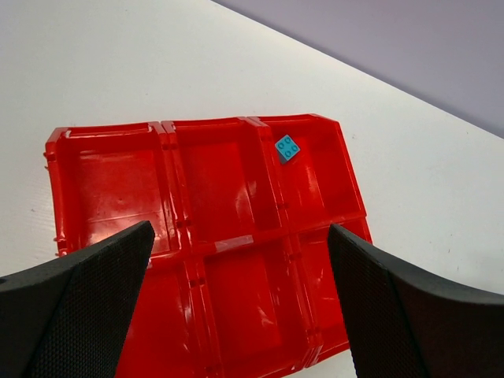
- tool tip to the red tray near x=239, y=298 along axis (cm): 6.9
